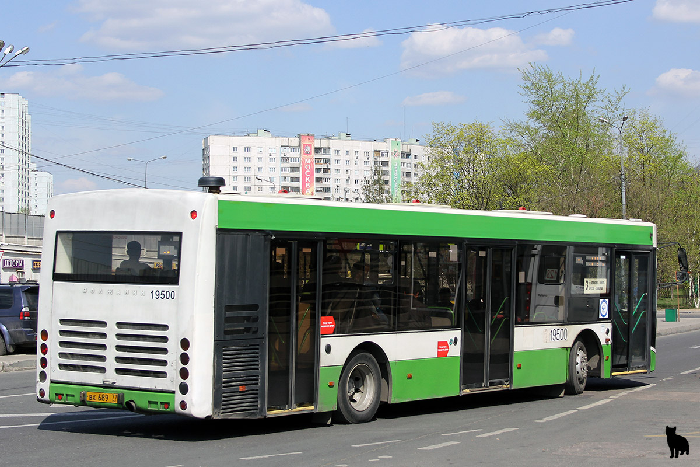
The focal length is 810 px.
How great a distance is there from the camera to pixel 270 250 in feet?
31.4

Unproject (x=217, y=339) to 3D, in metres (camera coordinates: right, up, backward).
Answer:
(-1.45, -1.16, -8.92)

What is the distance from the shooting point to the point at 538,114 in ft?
196

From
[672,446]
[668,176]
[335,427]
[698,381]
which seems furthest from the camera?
[668,176]

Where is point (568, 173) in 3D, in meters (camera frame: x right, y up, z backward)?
(15.30, 4.23, -56.84)

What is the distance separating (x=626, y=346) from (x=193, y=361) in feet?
31.5

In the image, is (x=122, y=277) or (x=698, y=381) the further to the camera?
(x=698, y=381)

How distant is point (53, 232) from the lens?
9.74 meters

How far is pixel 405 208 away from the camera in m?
11.4

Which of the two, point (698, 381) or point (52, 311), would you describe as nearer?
point (52, 311)

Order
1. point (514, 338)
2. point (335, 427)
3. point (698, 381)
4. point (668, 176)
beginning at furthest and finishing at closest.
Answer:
1. point (668, 176)
2. point (698, 381)
3. point (514, 338)
4. point (335, 427)

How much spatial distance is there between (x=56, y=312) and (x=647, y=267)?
1105cm

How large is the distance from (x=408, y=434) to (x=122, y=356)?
352 centimetres

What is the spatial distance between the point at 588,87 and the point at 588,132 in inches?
128

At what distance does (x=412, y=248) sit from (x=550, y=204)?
129 feet

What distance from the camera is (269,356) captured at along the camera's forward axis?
31.0ft

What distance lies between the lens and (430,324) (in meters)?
11.6

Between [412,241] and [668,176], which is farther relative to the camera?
[668,176]

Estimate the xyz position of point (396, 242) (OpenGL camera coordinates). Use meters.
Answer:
(0.63, -0.12, -11.09)

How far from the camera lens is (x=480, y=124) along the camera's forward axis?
56.8 metres

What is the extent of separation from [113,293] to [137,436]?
1674 millimetres

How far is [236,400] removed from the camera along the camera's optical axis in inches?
357

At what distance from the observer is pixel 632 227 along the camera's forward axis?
15469 mm
